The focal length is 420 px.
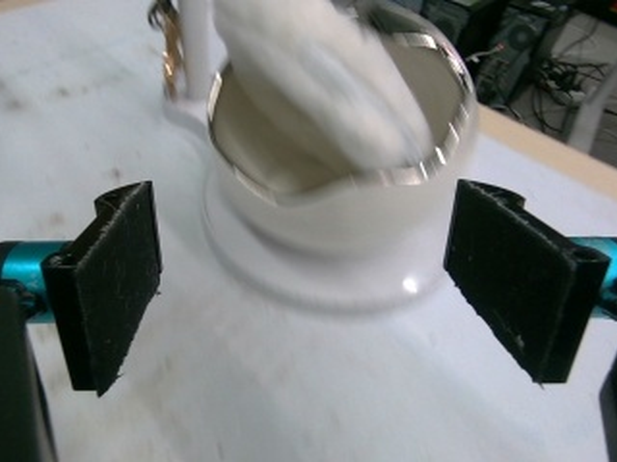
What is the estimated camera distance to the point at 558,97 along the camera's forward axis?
1731 millimetres

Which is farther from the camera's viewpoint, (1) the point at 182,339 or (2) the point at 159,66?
(2) the point at 159,66

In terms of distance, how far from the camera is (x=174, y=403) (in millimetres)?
188

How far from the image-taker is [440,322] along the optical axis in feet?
0.768

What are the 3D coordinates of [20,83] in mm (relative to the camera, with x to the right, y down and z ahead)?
(-247, -127, 336)

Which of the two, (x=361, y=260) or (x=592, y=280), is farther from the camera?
(x=361, y=260)

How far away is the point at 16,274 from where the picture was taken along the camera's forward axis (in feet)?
0.239

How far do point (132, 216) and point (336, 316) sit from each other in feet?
0.514

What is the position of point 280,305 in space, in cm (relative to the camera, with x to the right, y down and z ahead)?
(-1.6, 4.0, 22.8)

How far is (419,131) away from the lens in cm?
17.5

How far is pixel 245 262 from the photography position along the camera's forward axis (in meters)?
0.228

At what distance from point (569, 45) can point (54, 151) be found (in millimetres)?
2237

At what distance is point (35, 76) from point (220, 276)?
0.900ft

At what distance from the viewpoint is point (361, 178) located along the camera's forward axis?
6.62 inches

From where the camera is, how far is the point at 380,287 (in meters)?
0.229

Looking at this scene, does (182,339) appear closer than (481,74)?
Yes

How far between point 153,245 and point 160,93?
0.290m
